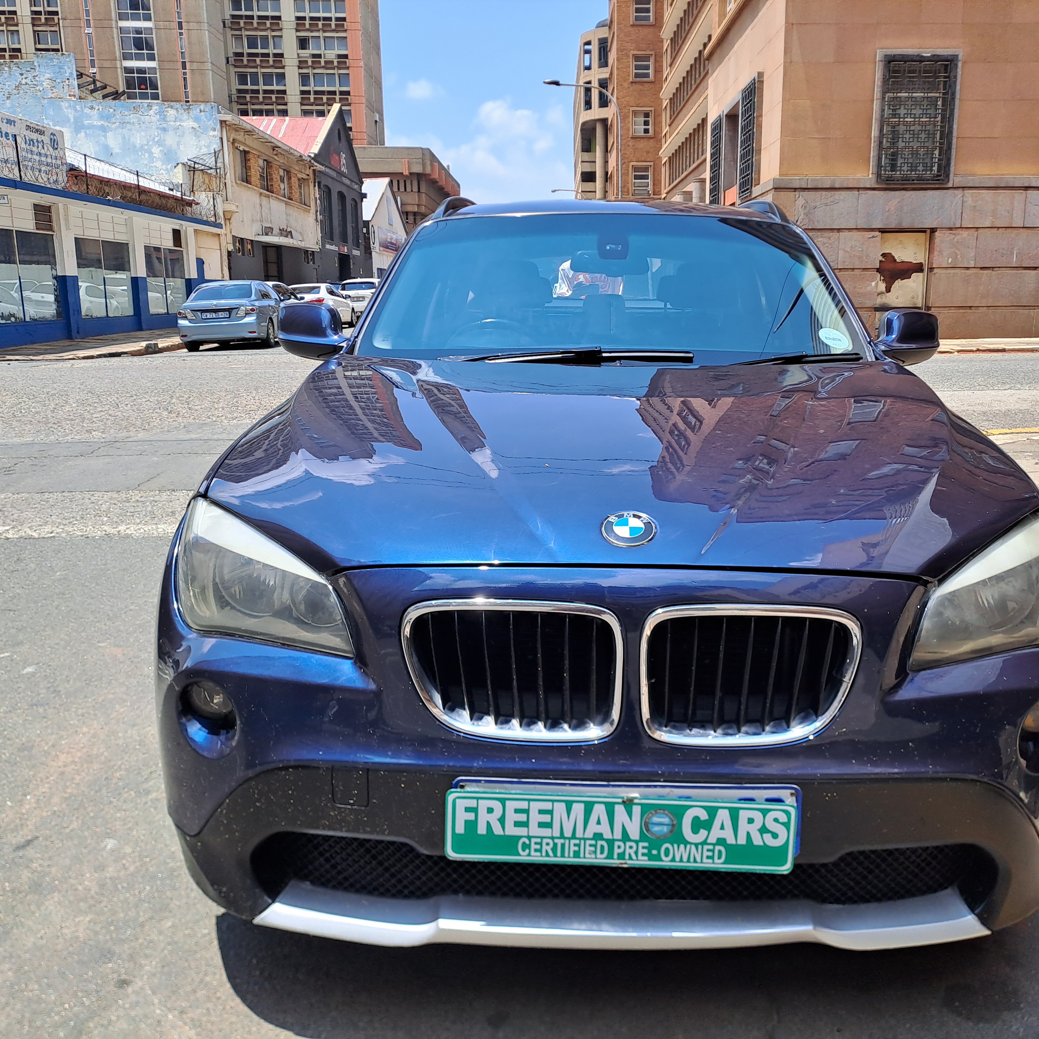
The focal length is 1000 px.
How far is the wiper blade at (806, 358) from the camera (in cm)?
274.0
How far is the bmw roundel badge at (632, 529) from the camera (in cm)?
151.0
